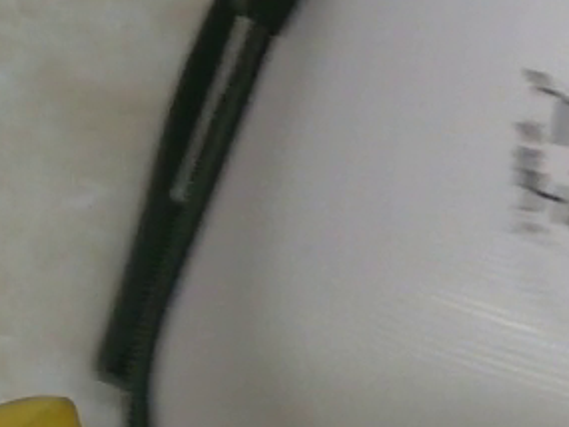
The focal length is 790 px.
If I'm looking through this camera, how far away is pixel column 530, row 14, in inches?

approximately 5.2 in

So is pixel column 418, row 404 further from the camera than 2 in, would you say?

yes

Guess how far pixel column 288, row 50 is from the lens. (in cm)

approximately 15.1 cm

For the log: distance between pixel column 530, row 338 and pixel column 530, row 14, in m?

approximately 0.058 m

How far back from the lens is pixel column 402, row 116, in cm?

approximately 12.1 cm

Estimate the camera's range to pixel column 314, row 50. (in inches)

approximately 5.4 in

